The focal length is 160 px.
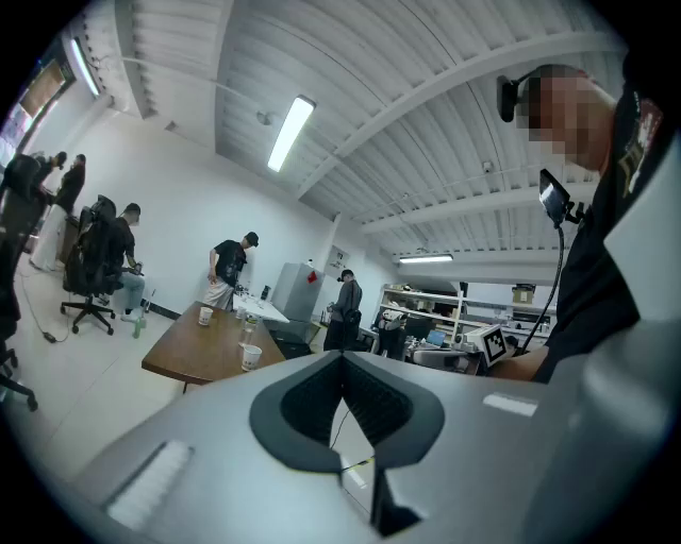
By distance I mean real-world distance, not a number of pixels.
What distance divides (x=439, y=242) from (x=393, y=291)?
1.563 m

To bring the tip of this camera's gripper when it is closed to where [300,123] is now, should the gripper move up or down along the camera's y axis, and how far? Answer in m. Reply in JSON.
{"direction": "up", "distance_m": 1.374}

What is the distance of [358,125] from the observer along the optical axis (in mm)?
1353

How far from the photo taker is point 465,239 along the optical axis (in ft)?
8.273

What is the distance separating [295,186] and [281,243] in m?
1.147

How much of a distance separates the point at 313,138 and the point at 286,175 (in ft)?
3.560

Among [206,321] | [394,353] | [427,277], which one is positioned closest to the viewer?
[206,321]

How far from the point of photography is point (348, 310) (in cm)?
204.0

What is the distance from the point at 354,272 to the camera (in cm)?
337.1

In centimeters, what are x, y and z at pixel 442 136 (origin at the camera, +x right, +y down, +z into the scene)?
(100.9, -130.6, 112.2)

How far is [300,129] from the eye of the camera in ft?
3.876

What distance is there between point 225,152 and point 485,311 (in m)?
6.149

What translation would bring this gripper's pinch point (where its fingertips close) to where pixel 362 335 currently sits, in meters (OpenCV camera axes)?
(0.530, 1.454, 3.372)

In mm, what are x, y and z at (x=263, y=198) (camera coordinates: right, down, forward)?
(-1300, -1238, 2471)

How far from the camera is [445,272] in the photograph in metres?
3.341

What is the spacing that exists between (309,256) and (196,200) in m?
2.144

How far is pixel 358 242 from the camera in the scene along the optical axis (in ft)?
11.207

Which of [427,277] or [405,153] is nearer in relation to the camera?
[405,153]

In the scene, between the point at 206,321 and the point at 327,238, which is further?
the point at 327,238

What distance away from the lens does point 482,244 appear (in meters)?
2.412

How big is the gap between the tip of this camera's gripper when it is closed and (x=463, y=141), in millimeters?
2022

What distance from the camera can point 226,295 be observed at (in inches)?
75.32

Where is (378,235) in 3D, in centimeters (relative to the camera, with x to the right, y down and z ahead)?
(93.2, -81.5, 366.5)

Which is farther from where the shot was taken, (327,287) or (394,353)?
(327,287)

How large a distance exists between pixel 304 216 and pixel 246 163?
1439 millimetres

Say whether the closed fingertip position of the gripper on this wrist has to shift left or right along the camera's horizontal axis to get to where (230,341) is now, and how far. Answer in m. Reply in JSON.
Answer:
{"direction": "left", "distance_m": 0.588}

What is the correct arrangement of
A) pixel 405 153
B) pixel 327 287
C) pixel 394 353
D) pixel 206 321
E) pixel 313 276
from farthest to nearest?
1. pixel 327 287
2. pixel 313 276
3. pixel 394 353
4. pixel 405 153
5. pixel 206 321
